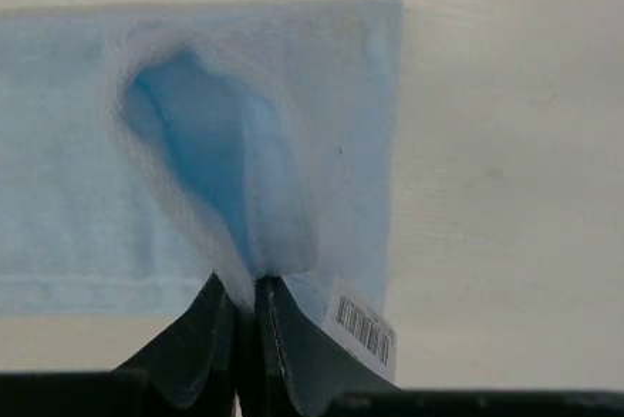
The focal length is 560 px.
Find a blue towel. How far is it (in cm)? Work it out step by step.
Pixel: (24, 164)
Opposite edges: (92, 11), (95, 312)
Size in the image = sqrt((95 - 92)**2 + (312 - 11)**2) = 301 px
Real size ~ 17.7 cm
Depth = focal length * real size / size in the image = 560 * 17.7 / 301 = 32.9 cm
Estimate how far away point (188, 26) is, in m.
0.287
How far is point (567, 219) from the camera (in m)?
0.319
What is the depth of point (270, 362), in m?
0.082
